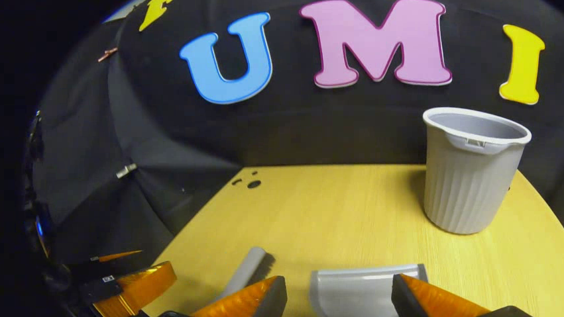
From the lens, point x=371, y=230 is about 28.0 centimeters away.
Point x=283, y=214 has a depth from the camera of 38.0 centimeters.
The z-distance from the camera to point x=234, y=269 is 27.4 centimeters.
